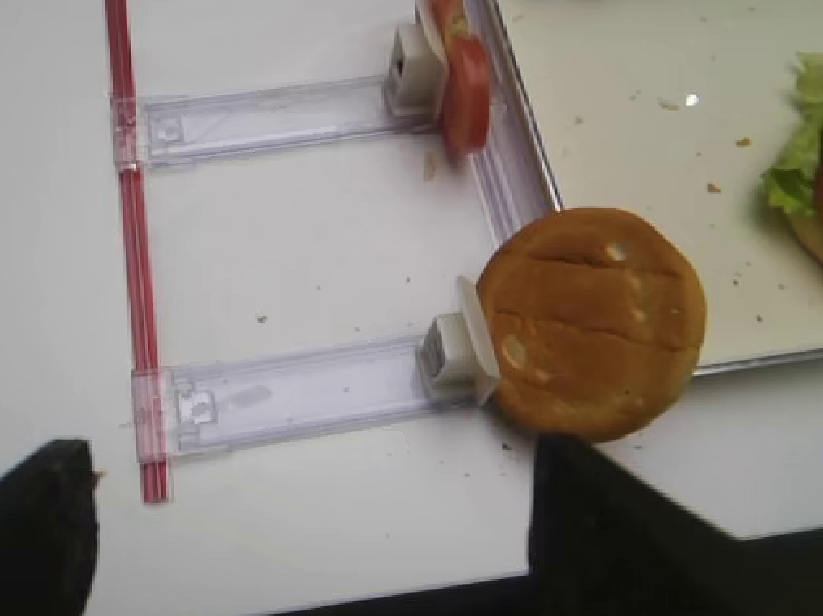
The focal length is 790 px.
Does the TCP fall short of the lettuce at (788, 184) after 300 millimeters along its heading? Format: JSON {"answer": false}
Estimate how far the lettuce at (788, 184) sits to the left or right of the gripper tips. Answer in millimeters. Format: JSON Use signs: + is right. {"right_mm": 208}
